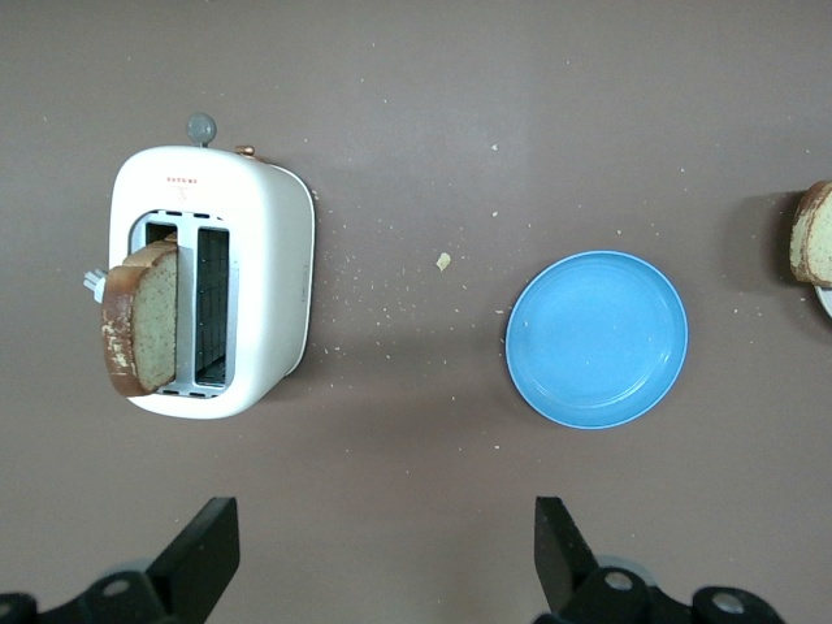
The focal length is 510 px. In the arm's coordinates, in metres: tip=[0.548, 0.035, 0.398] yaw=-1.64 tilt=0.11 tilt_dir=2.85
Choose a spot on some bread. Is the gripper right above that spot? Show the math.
Bread: at (139, 289)
Where the gripper would land: (419, 302)
Gap right in the picture ≈ -0.184 m
Gap up in the picture ≈ 0.050 m
Picture right, in the arm's axes = (cos(yaw), sin(yaw)) = (cos(-1.64), sin(-1.64)) = (-0.069, -0.998)
Picture up, in the arm's axes = (-sin(yaw), cos(yaw)) = (0.998, -0.069)
Move = gap right × picture right + gap up × picture up = -0.184 × (-0.069, -0.998) + 0.050 × (0.998, -0.069) = (0.063, 0.180) m
Target = tip + move = (0.548, 0.035) + (0.063, 0.180) = (0.611, 0.215) m
Distance to move = √(0.063² + 0.180²) = 0.191 m
Lined up (within 0.02 m)? 0.191 ≥ 0.02, so no
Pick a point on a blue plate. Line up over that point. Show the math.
Blue plate: at (596, 338)
Where the gripper would land: (419, 302)
Gap right in the picture ≈ 0.196 m
Gap up in the picture ≈ -0.044 m
Picture right, in the arm's axes = (cos(yaw), sin(yaw)) = (cos(-1.64), sin(-1.64)) = (-0.069, -0.998)
Picture up, in the arm's axes = (-sin(yaw), cos(yaw)) = (0.998, -0.069)
Move = gap right × picture right + gap up × picture up = 0.196 × (-0.069, -0.998) + (-0.044) × (0.998, -0.069) = (-0.057, -0.193) m
Target = tip + move = (0.548, 0.035) + (-0.057, -0.193) = (0.491, -0.158) m
Distance to move = √((-0.057)² + (-0.193)²) = 0.201 m
Lined up before the move (within 0.02 m)? 0.201 ≥ 0.02, so no
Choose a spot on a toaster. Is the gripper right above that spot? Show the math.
Toaster: at (238, 213)
Where the gripper would land: (419, 302)
Gap right in the picture ≈ -0.133 m
Gap up in the picture ≈ 0.100 m
Picture right, in the arm's axes = (cos(yaw), sin(yaw)) = (cos(-1.64), sin(-1.64)) = (-0.069, -0.998)
Picture up, in the arm's axes = (-sin(yaw), cos(yaw)) = (0.998, -0.069)
Move = gap right × picture right + gap up × picture up = -0.133 × (-0.069, -0.998) + 0.100 × (0.998, -0.069) = (0.109, 0.126) m
Target = tip + move = (0.548, 0.035) + (0.109, 0.126) = (0.657, 0.161) m
Distance to move = √(0.109² + 0.126²) = 0.167 m
Lined up (within 0.02 m)? 0.167 ≥ 0.02, so no
